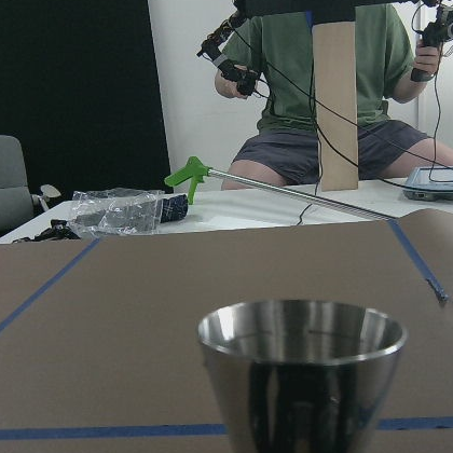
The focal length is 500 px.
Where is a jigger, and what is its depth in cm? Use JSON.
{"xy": [301, 369], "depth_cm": 16.4}
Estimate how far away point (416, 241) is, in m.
0.58
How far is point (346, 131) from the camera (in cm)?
122.6
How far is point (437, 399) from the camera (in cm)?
31.5
